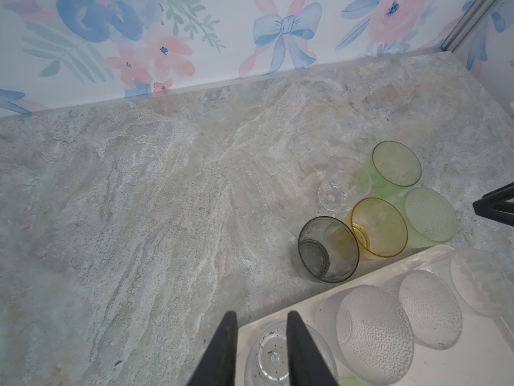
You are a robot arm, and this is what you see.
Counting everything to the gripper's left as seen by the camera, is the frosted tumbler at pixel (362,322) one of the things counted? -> no
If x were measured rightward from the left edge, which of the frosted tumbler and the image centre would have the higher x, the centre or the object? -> the object
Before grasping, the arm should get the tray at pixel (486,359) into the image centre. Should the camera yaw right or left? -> right
